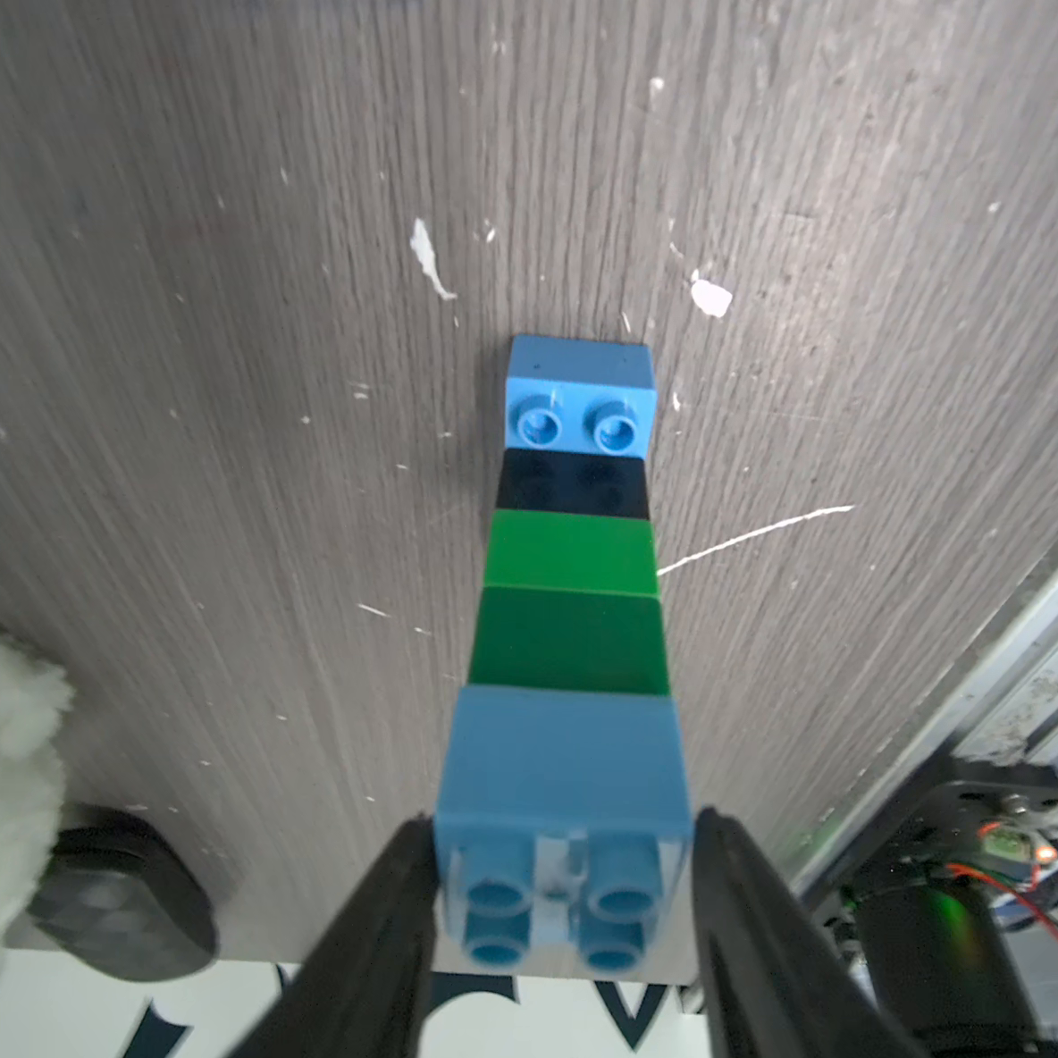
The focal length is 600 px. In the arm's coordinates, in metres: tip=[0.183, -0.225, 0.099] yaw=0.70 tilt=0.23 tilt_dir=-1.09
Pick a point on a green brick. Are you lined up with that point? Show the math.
Green brick: pixel (576, 552)
Going straight down, the gripper lands at: (559, 855)
Offset right in the picture ≈ 0.002 m
Offset up in the picture ≈ 0.024 m
Picture right, in the arm's axes = (cos(yaw), sin(yaw)) = (cos(0.70), sin(0.70)) = (0.765, 0.644)
Picture up, in the arm's axes = (-sin(yaw), cos(yaw)) = (-0.644, 0.765)
Move = offset right × picture right + offset up × picture up = 0.002 × (0.765, 0.644) + 0.024 × (-0.644, 0.765) = (-0.014, 0.020) m
Target = tip + move = (0.183, -0.225) + (-0.014, 0.020) = (0.169, -0.205) m
Length of the move = √((-0.014)² + 0.020²) = 0.024 m
Lined up (within 0.02 m)? 0.024 ≥ 0.02, so no
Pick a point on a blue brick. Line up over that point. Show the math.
Blue brick: pixel (583, 389)
Going straight down, the gripper lands at: (559, 855)
Offset right in the picture ≈ 0.001 m
Offset up in the picture ≈ 0.041 m
Picture right, in the arm's axes = (cos(yaw), sin(yaw)) = (cos(0.70), sin(0.70)) = (0.765, 0.644)
Picture up, in the arm's axes = (-sin(yaw), cos(yaw)) = (-0.644, 0.765)
Move = offset right × picture right + offset up × picture up = 0.001 × (0.765, 0.644) + 0.041 × (-0.644, 0.765) = (-0.026, 0.032) m
Target = tip + move = (0.183, -0.225) + (-0.026, 0.032) = (0.157, -0.193) m
Length of the move = √((-0.026)² + 0.032²) = 0.041 m
Lined up before the move (within 0.02 m)? 0.041 ≥ 0.02, so no
